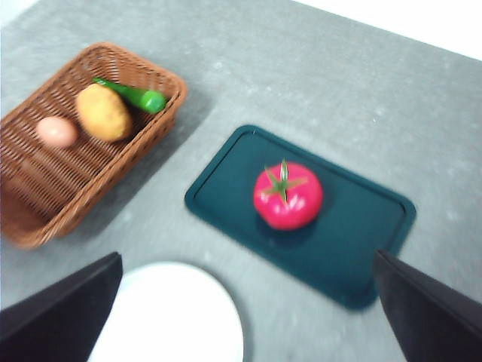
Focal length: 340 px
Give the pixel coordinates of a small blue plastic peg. Not visible
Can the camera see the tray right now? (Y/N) Y
